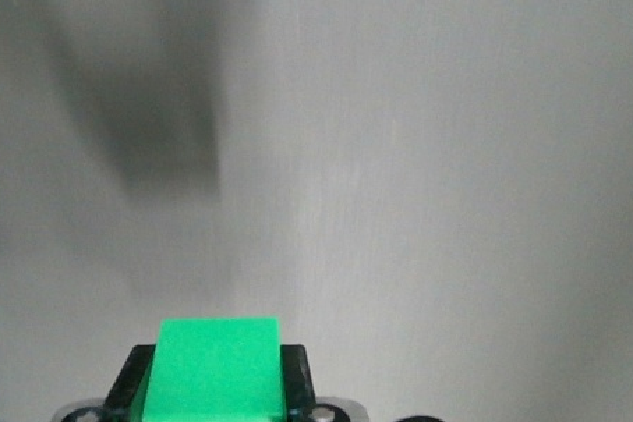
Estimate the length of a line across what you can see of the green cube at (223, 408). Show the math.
True size ≈ 3.5 cm
Endpoints: (142, 410), (286, 407)
Size in the image = √((286 − 142)² + (410 − 407)²) = 144 px
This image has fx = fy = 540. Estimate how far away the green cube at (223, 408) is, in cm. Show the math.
Distance = focal length × true size ÷ size in the image = 540 × 3.5 ÷ 144 = 13.1 cm
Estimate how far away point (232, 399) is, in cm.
13.4
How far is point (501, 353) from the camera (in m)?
0.264
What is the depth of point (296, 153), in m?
0.196
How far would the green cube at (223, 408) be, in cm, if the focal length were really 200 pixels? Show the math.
Distance = focal length × true size ÷ size in the image = 200 × 3.5 ÷ 144 = 4.9 cm
